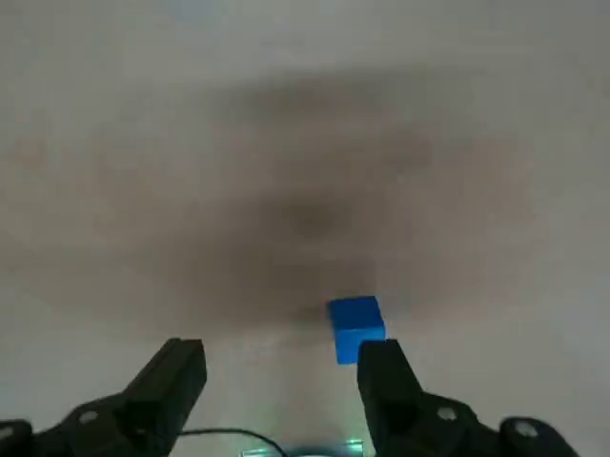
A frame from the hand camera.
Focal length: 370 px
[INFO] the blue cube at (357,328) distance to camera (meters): 0.360
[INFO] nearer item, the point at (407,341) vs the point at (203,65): point at (203,65)
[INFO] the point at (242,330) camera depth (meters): 0.418
